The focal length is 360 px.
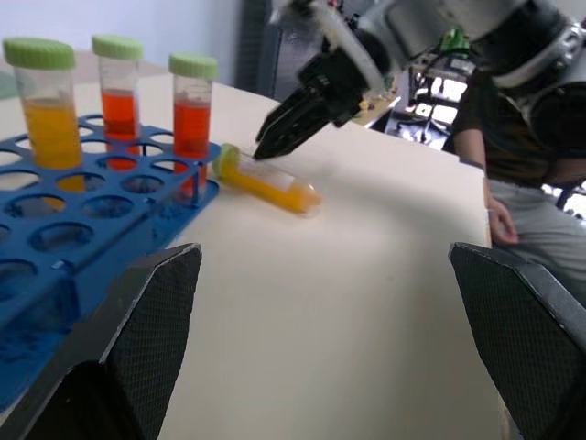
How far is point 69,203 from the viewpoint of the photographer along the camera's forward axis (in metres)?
0.211

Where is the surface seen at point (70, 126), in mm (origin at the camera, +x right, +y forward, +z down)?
(-150, 239, -64)

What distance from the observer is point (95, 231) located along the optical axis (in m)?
0.196

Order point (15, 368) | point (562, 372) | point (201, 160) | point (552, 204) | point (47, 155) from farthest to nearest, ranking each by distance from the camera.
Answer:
point (552, 204)
point (201, 160)
point (47, 155)
point (15, 368)
point (562, 372)

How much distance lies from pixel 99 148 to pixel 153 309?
12.21 inches

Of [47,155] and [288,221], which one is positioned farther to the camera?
[288,221]

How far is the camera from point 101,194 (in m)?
0.226

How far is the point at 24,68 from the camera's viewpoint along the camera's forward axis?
0.209 metres

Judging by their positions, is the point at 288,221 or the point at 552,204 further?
the point at 552,204

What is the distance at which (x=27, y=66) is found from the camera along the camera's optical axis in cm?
20.9

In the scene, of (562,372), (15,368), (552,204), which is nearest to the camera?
(562,372)

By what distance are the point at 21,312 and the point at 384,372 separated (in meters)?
0.181

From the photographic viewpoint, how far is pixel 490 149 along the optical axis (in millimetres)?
975

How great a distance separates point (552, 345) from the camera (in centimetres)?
6.3

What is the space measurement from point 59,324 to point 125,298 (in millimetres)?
153

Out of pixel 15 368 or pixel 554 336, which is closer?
pixel 554 336

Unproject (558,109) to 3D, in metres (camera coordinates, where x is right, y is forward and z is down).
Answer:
(0.209, 0.282, -0.089)

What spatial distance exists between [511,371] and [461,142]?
1016mm

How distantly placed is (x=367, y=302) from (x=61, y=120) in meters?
0.239

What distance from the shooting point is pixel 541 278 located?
0.234 feet

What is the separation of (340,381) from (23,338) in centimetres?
16.1

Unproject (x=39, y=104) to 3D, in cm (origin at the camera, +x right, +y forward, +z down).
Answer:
(-16.0, 22.3, -7.4)

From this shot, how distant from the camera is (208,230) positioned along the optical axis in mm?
297
